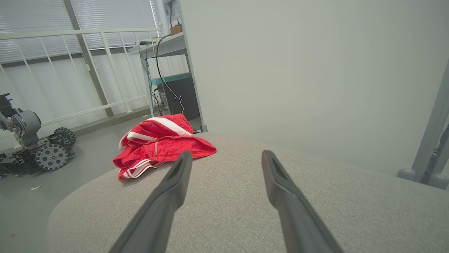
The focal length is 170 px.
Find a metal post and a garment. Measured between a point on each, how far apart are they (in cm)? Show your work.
Metal post: at (85, 48), depth ≈ 213.6 cm
Garment: at (156, 141), depth ≈ 42.2 cm
Difference in the image plane ≈ 186.5 cm
Depth difference = 213.6 - 42.2 = 171.4 cm
Straight-line distance = √(difference in the image plane² + depth difference²) = √(186.5² + 171.4²) = 253.3 cm
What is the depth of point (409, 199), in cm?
24.2
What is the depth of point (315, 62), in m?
0.55
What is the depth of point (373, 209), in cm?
23.2
